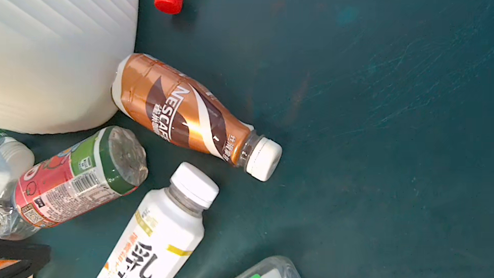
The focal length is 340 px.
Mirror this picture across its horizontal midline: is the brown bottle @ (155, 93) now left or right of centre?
Left

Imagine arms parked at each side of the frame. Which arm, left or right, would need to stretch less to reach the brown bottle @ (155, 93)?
Left

